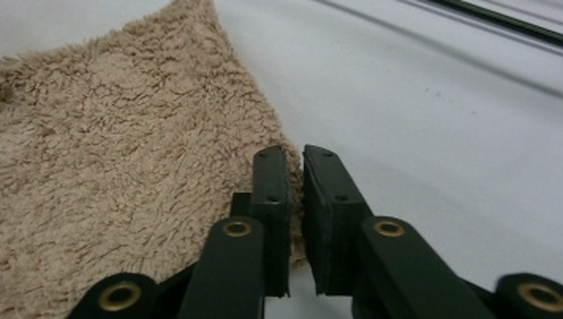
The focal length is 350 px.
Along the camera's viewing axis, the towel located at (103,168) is 4.4 inches out.
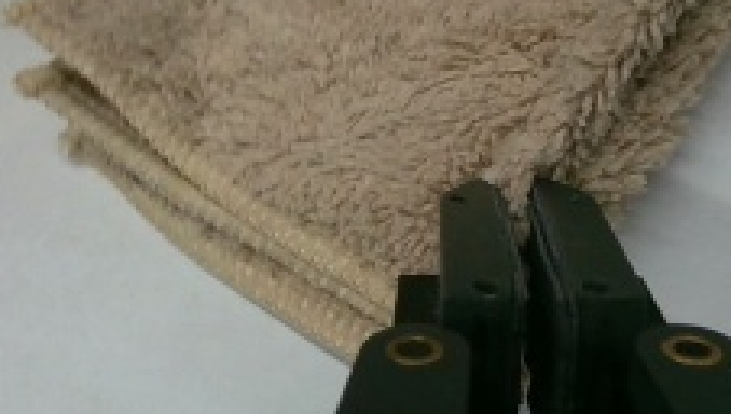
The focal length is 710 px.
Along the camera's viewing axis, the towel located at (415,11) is 4.9 inches out.
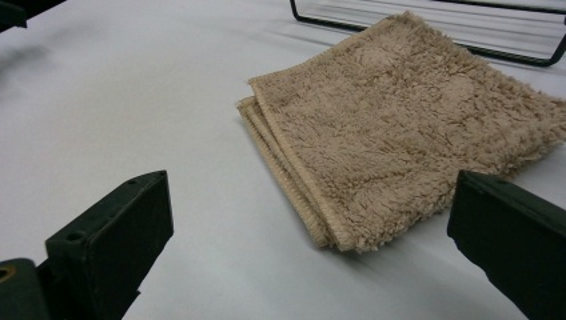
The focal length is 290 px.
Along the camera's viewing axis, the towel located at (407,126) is 6.0 inches out.
